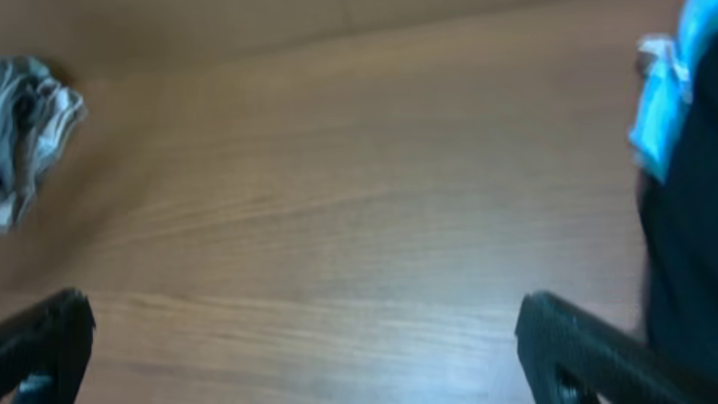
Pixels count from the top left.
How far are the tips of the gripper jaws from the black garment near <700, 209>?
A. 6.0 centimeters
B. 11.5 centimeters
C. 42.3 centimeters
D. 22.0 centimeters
C.
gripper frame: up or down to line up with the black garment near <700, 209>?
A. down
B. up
A.
